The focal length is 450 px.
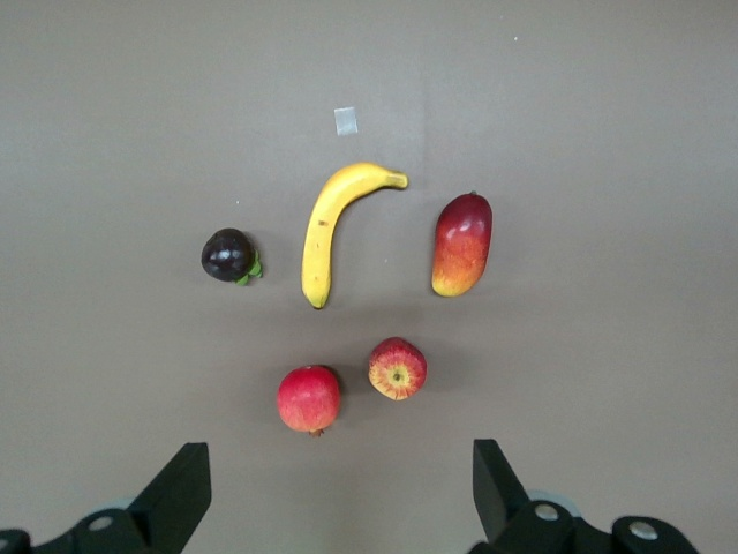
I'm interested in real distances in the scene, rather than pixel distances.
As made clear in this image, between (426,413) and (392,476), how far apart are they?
4.00 inches

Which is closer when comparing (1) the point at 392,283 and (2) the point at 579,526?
(2) the point at 579,526

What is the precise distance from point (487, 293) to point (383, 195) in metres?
0.18

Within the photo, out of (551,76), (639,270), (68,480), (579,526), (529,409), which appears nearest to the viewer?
(579,526)

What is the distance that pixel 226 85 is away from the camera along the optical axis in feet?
1.72

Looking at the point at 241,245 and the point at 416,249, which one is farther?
the point at 416,249

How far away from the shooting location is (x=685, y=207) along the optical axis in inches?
20.94

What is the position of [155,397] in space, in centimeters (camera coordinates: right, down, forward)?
(-29.2, 15.5, 59.6)

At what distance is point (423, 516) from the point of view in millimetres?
616

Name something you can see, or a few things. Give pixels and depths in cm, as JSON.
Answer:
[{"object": "pomegranate", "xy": [310, 398], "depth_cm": 52.1}, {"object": "oblong red-yellow fruit", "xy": [461, 245], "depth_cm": 49.3}, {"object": "small dark purple fruit", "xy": [228, 255], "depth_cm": 50.5}]

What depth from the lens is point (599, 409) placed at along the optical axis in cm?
58.1

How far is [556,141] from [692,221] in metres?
0.19

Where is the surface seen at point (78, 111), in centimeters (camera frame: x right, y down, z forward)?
(-35.3, -20.5, 53.2)

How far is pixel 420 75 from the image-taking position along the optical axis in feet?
1.69

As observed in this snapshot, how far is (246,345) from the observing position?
0.58 meters

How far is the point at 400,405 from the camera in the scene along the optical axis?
1.929 ft

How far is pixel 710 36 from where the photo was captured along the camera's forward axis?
0.50 meters

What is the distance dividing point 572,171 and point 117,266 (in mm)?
575
